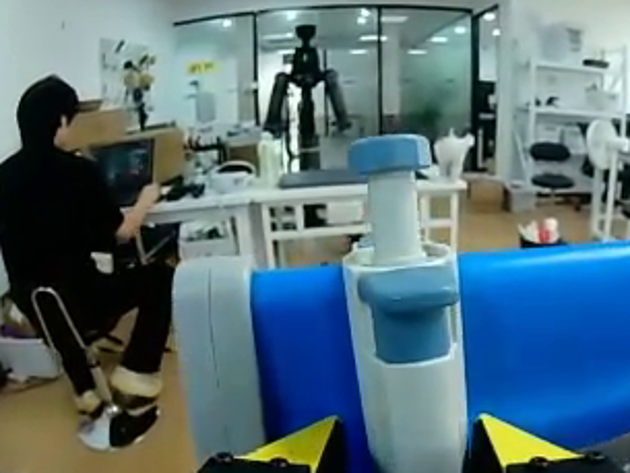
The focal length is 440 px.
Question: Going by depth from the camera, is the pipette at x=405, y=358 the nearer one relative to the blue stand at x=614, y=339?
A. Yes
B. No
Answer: A. Yes

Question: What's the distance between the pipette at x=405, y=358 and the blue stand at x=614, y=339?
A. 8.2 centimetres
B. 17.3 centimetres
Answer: A. 8.2 centimetres

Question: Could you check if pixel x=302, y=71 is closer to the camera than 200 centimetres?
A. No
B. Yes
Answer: A. No

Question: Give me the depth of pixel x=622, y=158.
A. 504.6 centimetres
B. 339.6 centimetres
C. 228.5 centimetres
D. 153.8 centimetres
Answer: C. 228.5 centimetres

